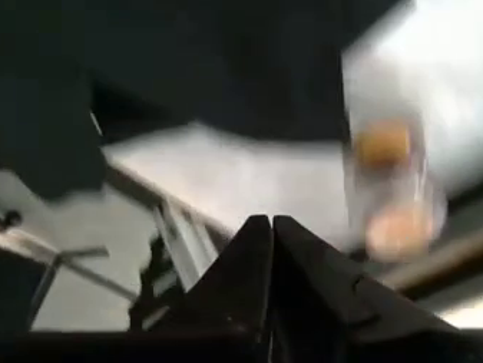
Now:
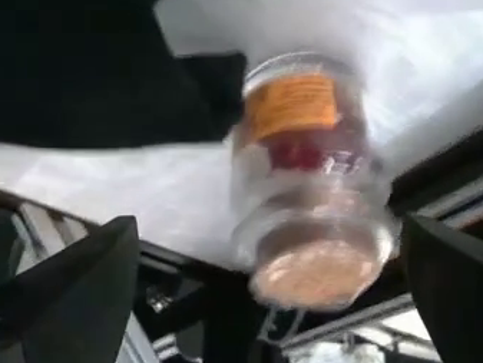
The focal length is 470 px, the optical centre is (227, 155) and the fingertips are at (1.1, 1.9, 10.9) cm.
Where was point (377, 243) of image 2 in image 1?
[435, 213]
